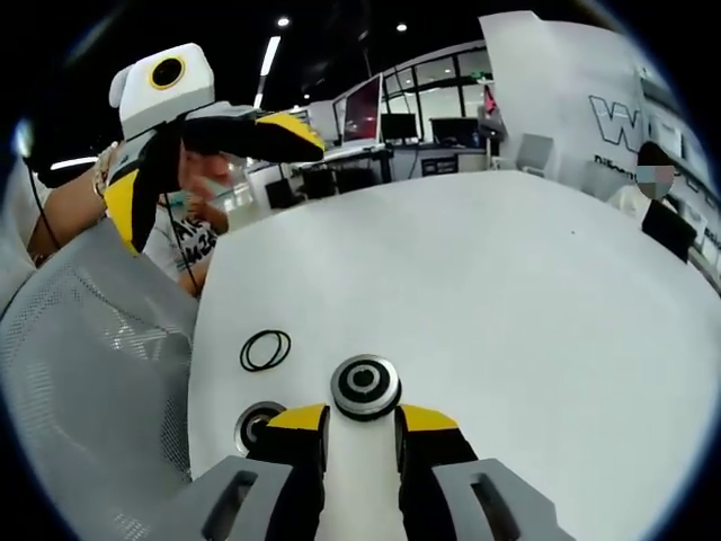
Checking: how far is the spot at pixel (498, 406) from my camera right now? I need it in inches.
4.8

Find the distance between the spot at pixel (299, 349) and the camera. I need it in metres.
0.185

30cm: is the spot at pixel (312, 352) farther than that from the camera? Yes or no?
No.

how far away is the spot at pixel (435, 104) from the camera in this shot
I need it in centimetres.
285.0

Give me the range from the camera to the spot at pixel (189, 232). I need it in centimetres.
57.1

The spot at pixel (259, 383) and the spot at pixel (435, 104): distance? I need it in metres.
4.193

